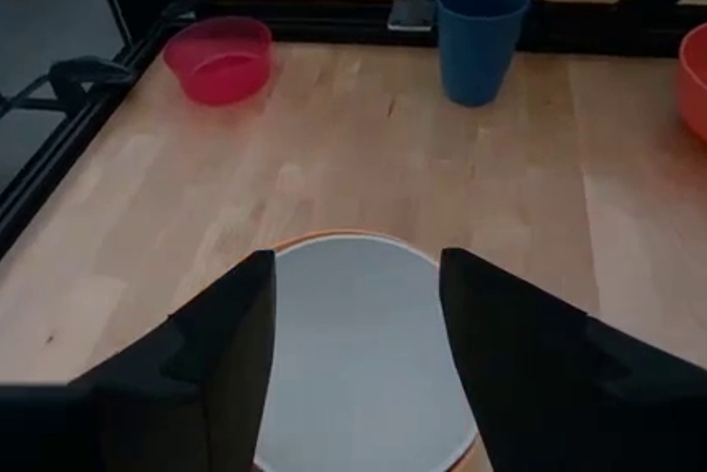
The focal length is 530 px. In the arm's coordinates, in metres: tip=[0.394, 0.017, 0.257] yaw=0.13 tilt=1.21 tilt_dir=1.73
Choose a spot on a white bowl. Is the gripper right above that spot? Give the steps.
White bowl: at (355, 333)
Spot straight below the gripper: below the picture
Offset right in the picture: about 0.004 m
Offset up in the picture: about 0.109 m
Picture right, in the arm's axes = (cos(yaw), sin(yaw)) = (cos(0.13), sin(0.13)) = (0.992, 0.130)
Picture up, in the arm's axes = (-sin(yaw), cos(yaw)) = (-0.130, 0.992)
Move = offset right * picture right + offset up * picture up = 0.004 * (0.992, 0.130) + 0.109 * (-0.130, 0.992) = (-0.010, 0.109) m
Goal = tip + move = (0.394, 0.017) + (-0.010, 0.109) = (0.384, 0.126) m
Distance to move = sqrt((-0.010)^2 + 0.109^2) = 0.109 m
Lined up (within 0.02 m)? 0.109 >= 0.02, so no
